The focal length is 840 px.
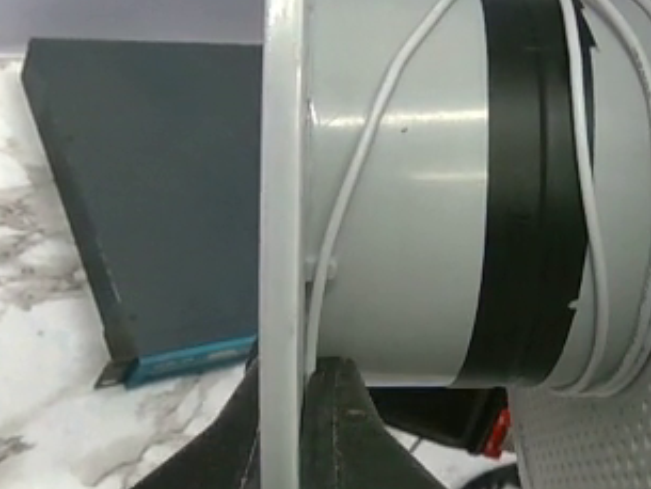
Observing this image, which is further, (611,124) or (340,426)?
(611,124)

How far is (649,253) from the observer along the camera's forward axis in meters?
0.137

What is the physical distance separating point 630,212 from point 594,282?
1.3cm

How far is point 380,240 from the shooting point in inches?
5.37

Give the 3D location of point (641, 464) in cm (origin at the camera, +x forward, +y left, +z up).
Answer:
(14.5, -5.6, -3.9)

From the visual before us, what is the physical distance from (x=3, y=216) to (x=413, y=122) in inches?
21.54

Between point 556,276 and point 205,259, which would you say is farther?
point 205,259

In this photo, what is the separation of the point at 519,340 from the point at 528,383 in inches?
0.67

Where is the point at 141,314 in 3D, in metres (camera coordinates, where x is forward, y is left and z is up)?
(0.576, 0.126, -0.049)

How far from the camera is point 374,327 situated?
0.474ft

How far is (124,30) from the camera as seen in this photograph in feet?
2.492

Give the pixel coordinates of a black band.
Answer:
(521, 203)

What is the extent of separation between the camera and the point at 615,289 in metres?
0.140

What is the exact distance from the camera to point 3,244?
60.9 centimetres

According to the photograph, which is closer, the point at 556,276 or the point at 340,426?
the point at 340,426

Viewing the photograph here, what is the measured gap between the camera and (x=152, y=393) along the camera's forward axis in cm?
59.5

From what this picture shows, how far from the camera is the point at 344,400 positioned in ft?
0.386

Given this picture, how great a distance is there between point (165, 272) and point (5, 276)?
11.2cm
